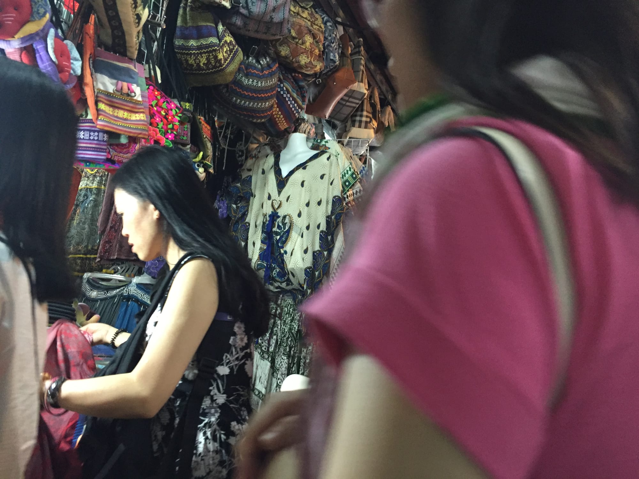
A straight line from pixel (380, 268) to the zigzag patterned bag at (251, 87) would be 63.8 in long.
The distance from the camera to the zigzag patterned bag at (251, 87) is 91.0 in.
Taking depth into account, pixel (421, 347) and pixel (601, 263) are 9.7 in apart.
Pixel (380, 268) has a depth from the camera of 32.3 in.
The distance from the camera to pixel (421, 347) is 31.9 in.
Looking through the camera, pixel (495, 361) is about 31.8 in away.
The estimated depth of pixel (601, 263) from the camera is 32.8 in.
